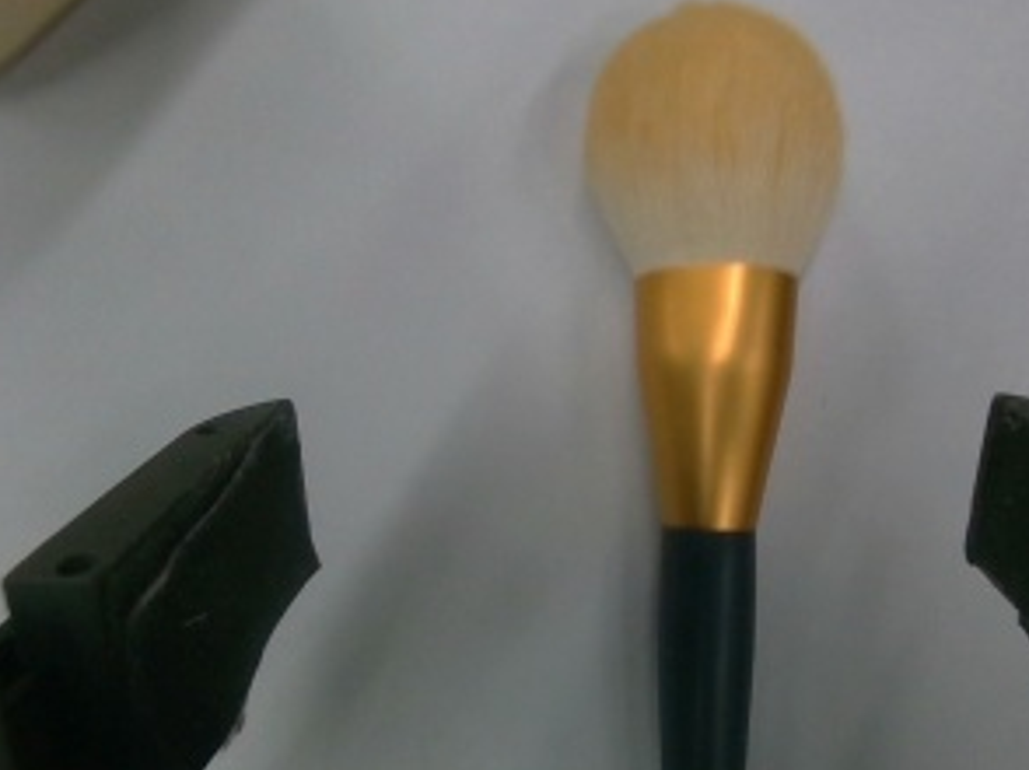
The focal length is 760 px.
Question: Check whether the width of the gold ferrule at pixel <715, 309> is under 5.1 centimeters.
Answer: Yes

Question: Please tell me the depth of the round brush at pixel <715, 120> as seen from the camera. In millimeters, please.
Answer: Roughly 126 millimeters

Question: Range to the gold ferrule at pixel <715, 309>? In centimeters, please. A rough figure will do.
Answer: Roughly 13 centimeters

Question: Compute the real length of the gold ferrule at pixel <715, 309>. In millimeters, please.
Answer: Roughly 44 millimeters

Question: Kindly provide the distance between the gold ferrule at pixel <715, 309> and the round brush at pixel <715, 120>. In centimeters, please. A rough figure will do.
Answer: Roughly 3 centimeters

